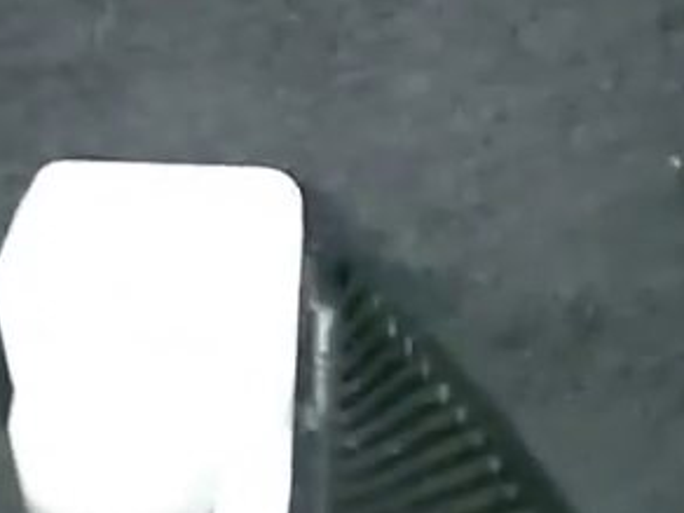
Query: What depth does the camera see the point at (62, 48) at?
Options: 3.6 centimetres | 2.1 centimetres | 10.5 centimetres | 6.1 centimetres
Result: 10.5 centimetres
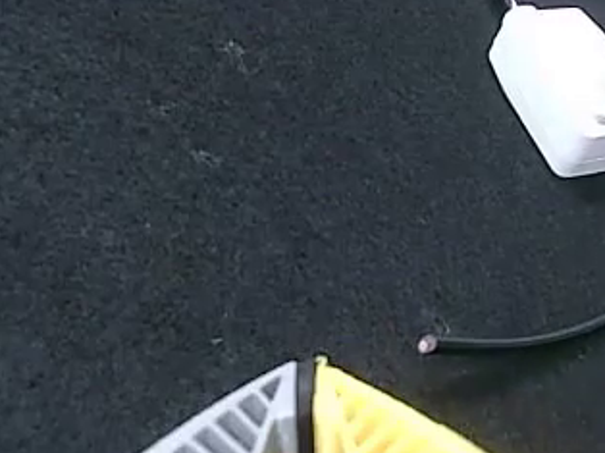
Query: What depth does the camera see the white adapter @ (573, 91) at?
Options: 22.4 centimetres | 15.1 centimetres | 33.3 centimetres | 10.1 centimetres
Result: 22.4 centimetres
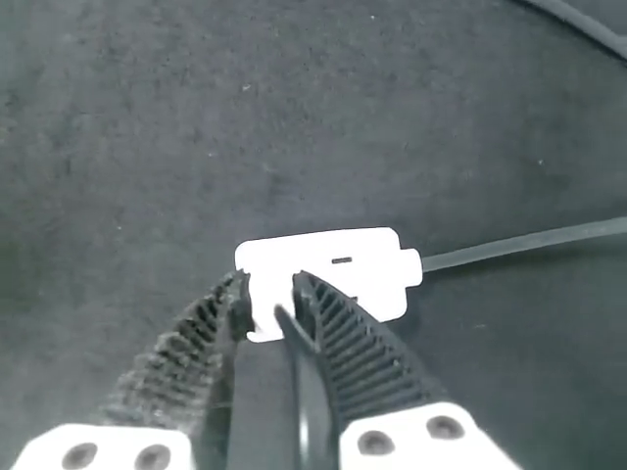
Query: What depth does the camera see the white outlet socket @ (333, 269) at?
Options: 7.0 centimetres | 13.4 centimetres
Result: 13.4 centimetres
